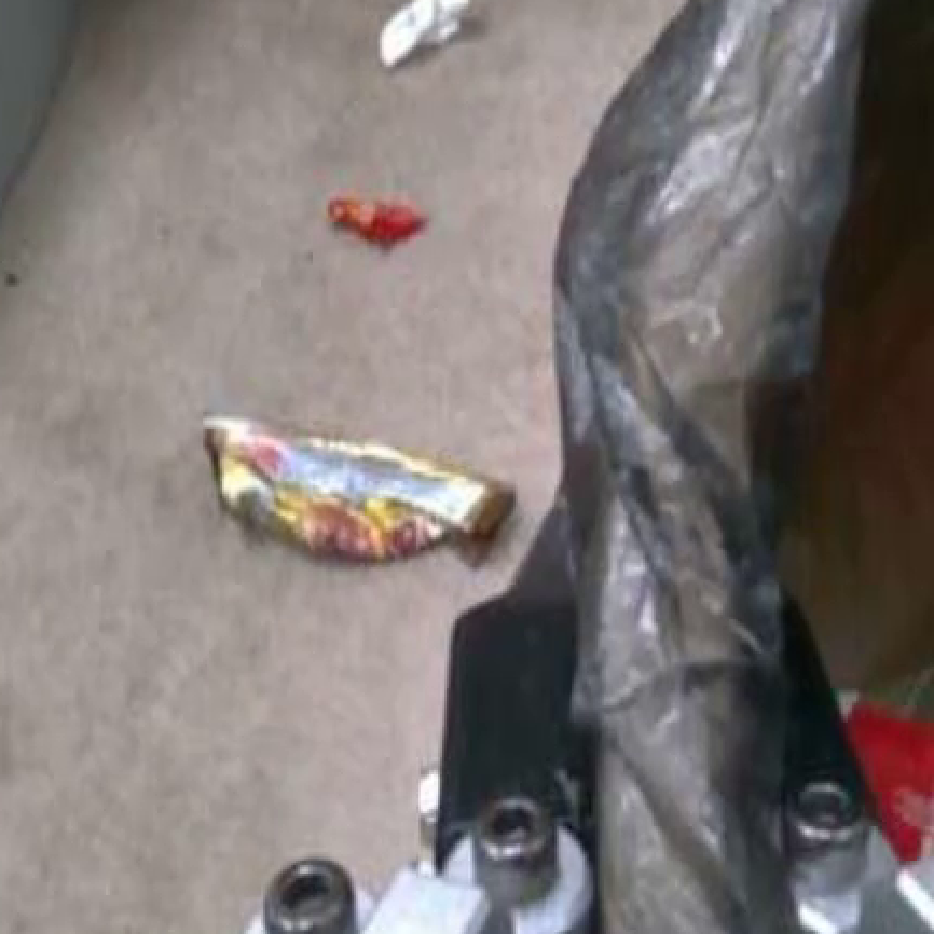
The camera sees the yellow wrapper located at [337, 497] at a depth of 70.0 cm.
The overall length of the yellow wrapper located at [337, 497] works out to 19.0 cm.
